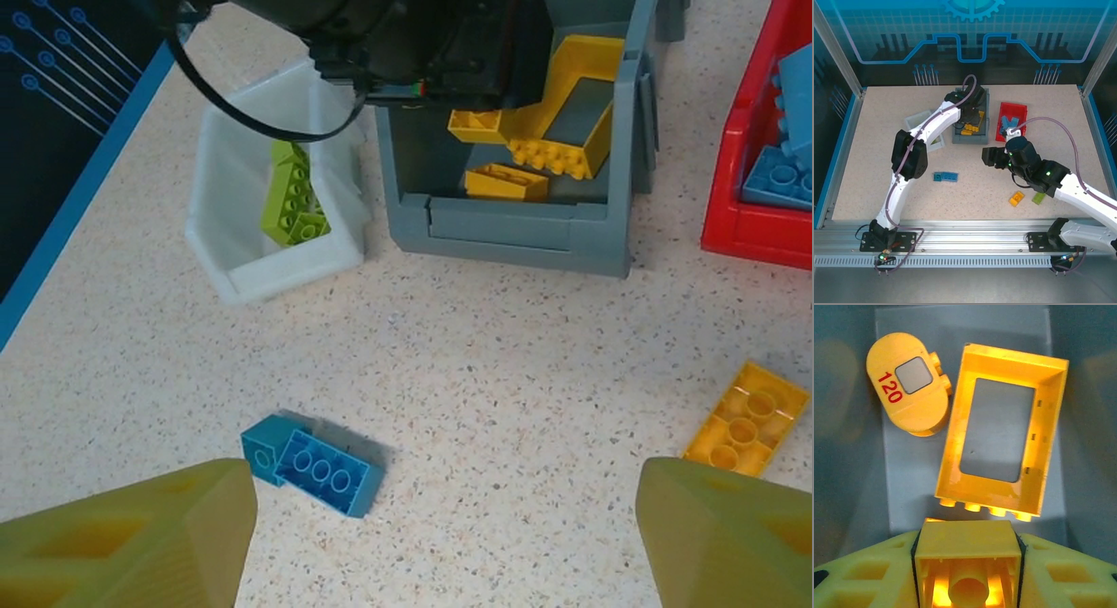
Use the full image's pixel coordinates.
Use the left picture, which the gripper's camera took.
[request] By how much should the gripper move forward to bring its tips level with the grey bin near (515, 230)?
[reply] About 22.9 cm along the axis.
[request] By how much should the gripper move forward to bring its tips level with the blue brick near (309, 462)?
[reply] About 18.1 cm along the axis.
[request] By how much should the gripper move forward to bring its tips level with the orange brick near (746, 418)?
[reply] About 13.2 cm along the axis.
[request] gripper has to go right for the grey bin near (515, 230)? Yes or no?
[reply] yes
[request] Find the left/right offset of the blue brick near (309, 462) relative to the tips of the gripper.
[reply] Roughly 8.1 cm to the left for the blue brick near (309, 462).
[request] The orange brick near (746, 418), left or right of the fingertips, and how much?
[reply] About 14.7 cm to the right, I think.
